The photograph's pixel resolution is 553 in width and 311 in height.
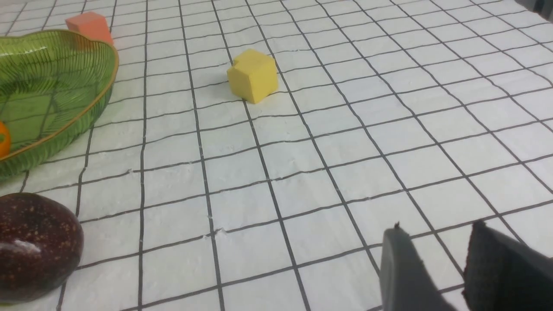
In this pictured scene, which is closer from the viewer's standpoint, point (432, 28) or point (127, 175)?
point (127, 175)

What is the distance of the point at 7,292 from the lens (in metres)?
0.224

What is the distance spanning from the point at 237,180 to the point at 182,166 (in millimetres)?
52

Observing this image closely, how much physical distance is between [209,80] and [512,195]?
30.8 cm

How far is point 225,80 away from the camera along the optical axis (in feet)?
1.407

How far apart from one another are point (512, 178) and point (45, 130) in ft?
1.360

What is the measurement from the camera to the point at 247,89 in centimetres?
38.2

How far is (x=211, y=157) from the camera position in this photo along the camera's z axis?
0.338 metres

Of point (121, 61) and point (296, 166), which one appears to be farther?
point (121, 61)

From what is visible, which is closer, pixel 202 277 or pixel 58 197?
pixel 202 277

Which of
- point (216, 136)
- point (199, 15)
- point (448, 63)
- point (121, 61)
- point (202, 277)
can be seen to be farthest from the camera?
point (199, 15)

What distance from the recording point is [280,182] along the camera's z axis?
311 millimetres

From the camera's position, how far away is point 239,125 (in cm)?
36.8

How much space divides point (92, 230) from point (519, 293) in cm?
27.7

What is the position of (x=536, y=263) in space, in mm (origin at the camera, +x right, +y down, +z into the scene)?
(55, 22, 86)

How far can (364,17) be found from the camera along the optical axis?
526 mm

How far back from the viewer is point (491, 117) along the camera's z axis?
35.4 centimetres

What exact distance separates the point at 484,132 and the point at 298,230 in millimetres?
189

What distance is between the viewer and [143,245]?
0.901 ft

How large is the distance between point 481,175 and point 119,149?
304 mm

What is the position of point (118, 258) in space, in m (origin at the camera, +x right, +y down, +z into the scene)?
(-0.113, 0.065, 0.268)

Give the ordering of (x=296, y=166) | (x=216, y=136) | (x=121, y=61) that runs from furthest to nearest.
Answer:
1. (x=121, y=61)
2. (x=216, y=136)
3. (x=296, y=166)

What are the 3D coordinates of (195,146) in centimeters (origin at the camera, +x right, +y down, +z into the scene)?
(-8.0, -1.4, 34.9)
